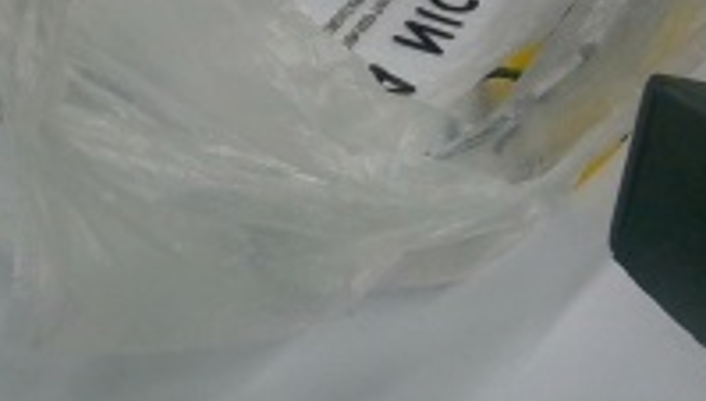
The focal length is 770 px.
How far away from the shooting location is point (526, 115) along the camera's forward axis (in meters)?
0.163

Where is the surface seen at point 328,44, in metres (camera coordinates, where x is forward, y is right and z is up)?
(0.155, -0.005, 0.031)

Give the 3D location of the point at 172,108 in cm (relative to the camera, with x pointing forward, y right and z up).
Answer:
(14.1, -3.4, 1.7)

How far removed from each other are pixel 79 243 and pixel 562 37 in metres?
0.118

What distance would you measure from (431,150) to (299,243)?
4.0cm

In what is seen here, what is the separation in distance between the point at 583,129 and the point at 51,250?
117mm

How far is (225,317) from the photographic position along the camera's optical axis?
12.4cm

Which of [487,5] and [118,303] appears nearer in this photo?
[118,303]

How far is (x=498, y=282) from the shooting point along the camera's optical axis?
0.596ft

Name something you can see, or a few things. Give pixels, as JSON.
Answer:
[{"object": "bag", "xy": [154, 111]}]

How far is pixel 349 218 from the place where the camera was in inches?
5.26

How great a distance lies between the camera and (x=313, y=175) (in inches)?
5.16

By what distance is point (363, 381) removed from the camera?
0.157m

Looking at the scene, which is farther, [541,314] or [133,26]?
[541,314]

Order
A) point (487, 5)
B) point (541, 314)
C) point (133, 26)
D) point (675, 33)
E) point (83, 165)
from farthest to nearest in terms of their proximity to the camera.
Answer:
point (487, 5)
point (675, 33)
point (541, 314)
point (133, 26)
point (83, 165)

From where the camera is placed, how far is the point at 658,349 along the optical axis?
181 millimetres

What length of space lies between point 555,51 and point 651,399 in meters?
0.073

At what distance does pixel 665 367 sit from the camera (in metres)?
0.179
